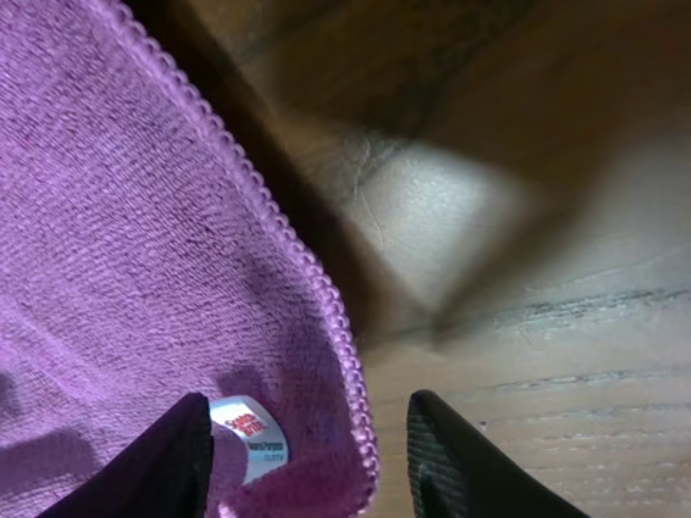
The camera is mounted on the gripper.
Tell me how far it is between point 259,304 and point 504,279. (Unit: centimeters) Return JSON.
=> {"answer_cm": 4.9}
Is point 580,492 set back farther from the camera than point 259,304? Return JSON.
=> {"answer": true}
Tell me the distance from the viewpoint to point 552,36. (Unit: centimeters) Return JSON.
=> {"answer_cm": 6.1}
